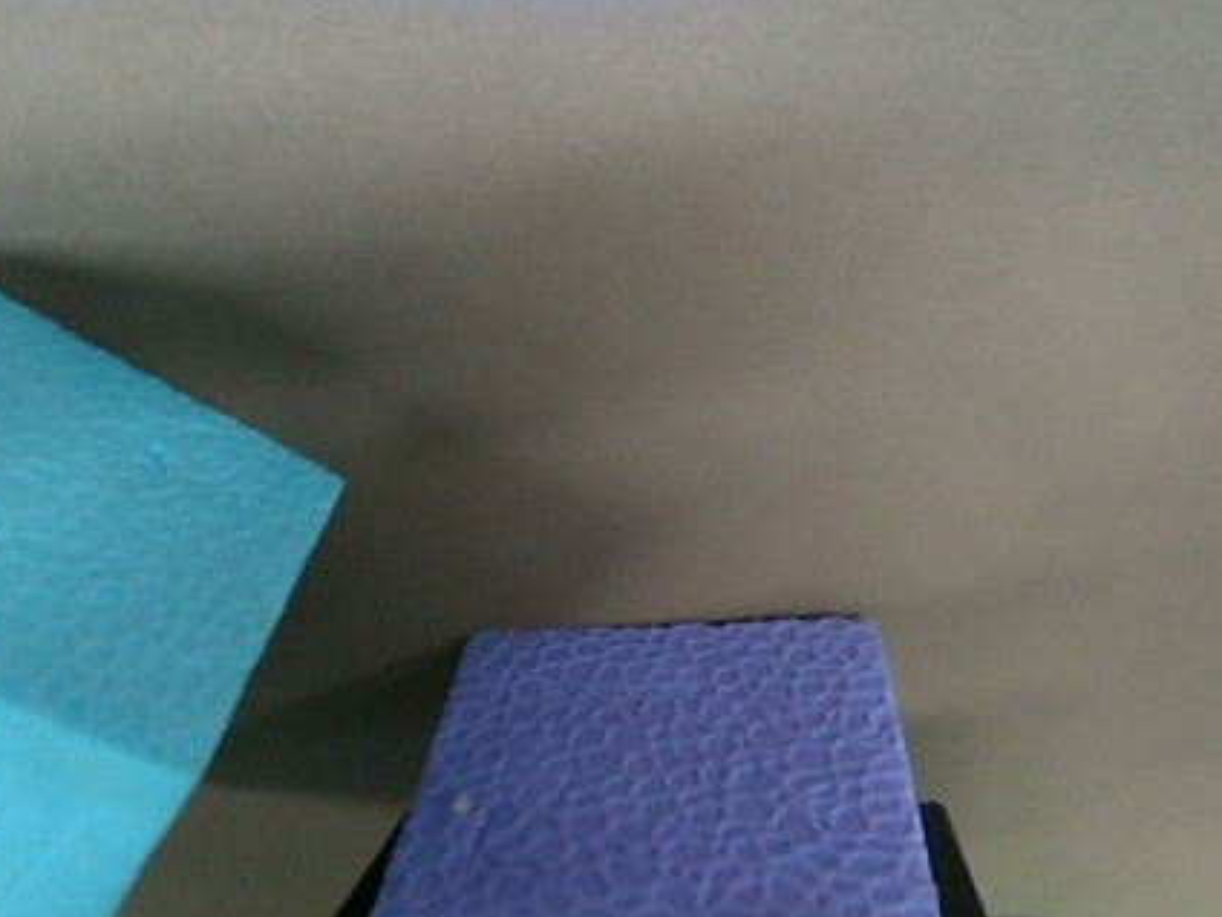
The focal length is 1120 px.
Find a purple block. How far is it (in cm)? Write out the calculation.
Location: (658, 912)
Edges: (387, 873), (929, 873)
Apparent size = 929 - 387 = 542 px
Real size ≈ 5.6 cm
Depth = focal length × real size / apparent size = 1120 × 5.6 / 542 = 11.6 cm
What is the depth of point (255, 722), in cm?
16.0
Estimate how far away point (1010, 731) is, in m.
0.173
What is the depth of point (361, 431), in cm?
14.3
